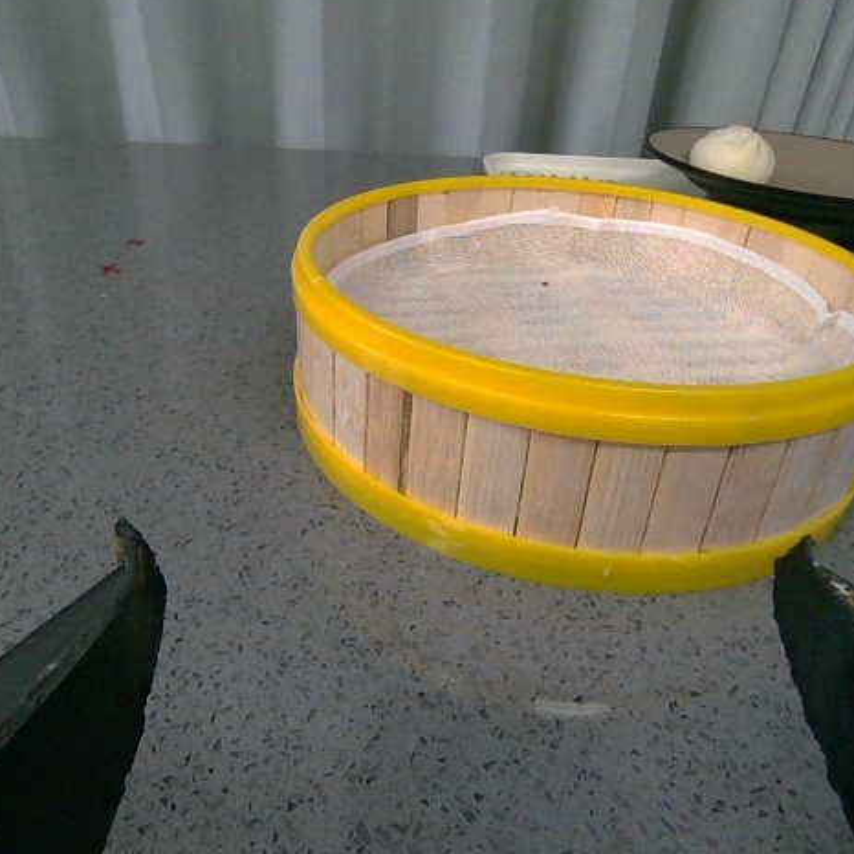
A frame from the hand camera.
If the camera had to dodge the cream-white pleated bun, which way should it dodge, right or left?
left
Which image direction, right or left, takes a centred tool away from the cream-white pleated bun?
left
